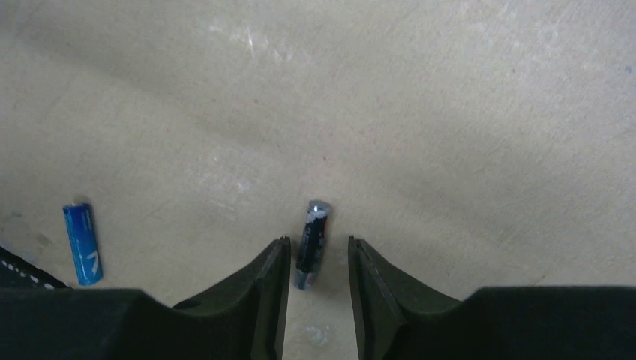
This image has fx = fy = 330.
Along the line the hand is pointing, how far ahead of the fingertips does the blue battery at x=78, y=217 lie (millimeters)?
17 millimeters more.
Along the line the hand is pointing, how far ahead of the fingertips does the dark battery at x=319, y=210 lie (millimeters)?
9 millimeters more.
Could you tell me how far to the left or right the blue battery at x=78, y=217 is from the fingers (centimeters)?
12.2 centimeters to the left, roughly.
